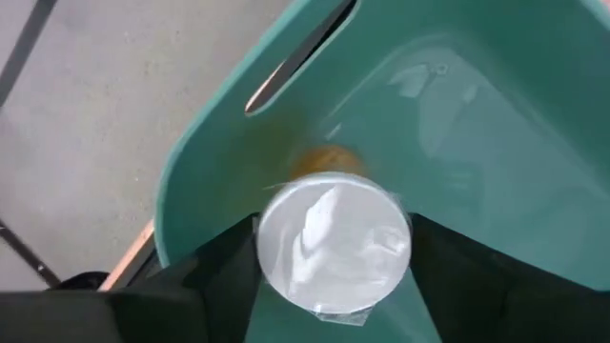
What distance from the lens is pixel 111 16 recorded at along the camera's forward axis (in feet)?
3.559

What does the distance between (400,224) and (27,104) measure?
163.4cm

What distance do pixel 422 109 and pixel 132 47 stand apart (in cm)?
123.0

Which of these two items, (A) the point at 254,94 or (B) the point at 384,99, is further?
(B) the point at 384,99

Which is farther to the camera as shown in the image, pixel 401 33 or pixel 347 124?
pixel 347 124

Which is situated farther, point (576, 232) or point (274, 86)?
point (576, 232)

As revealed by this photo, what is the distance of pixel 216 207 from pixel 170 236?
21mm

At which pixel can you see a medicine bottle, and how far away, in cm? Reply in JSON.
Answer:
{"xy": [334, 242], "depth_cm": 8.6}

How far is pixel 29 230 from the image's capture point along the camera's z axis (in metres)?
1.307

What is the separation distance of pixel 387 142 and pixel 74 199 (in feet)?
4.806

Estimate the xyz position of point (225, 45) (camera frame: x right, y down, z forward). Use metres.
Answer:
(-0.269, -0.423, 1.006)

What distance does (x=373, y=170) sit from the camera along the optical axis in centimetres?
14.9

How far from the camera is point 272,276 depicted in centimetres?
9.1

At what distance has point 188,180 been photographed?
0.089 metres

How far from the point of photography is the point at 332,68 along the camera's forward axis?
0.364 feet

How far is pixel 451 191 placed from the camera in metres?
0.145

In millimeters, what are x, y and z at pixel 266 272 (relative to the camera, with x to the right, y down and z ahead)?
(-12, 29, 92)

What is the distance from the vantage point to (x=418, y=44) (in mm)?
132
